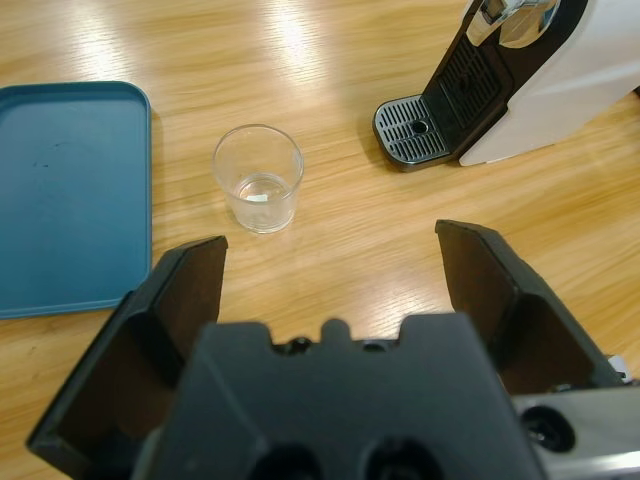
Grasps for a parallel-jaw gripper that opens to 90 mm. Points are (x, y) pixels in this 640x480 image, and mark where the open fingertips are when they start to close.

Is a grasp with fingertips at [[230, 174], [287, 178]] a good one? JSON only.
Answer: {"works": false, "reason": "too_narrow"}

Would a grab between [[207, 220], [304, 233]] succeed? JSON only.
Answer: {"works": false, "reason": "slips"}

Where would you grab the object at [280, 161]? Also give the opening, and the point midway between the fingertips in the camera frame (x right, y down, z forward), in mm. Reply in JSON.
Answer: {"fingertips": [[205, 172], [308, 170]], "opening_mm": 90, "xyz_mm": [-60, -78, 266]}

